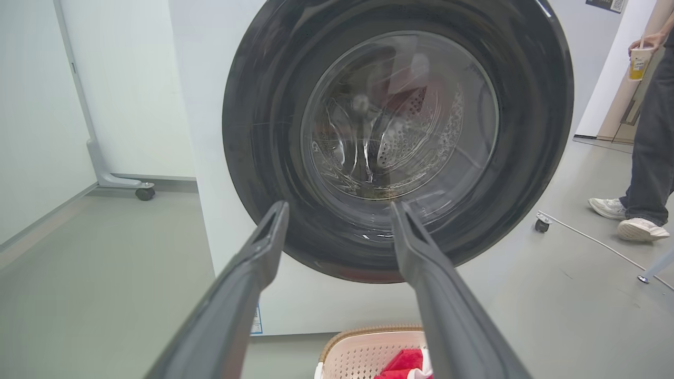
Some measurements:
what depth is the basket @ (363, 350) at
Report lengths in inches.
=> ~20.1 inches
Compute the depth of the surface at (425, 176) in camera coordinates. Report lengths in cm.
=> ~47.4 centimetres
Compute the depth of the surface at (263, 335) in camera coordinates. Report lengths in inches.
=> ~22.9 inches
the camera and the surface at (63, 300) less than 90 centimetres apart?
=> yes
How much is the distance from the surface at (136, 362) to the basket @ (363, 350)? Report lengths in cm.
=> ~44.0 centimetres
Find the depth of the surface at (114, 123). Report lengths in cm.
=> ~88.4 centimetres
